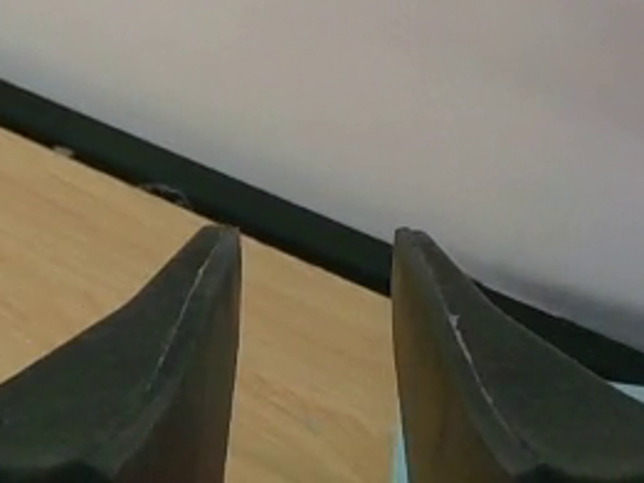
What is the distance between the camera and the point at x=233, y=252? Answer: 13.3 cm.
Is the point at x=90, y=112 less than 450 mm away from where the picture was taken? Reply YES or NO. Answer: NO.
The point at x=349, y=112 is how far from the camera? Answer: 47.8 cm.
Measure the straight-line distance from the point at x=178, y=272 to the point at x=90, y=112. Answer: 48.9 cm.
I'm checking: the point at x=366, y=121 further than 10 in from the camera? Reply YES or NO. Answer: YES.
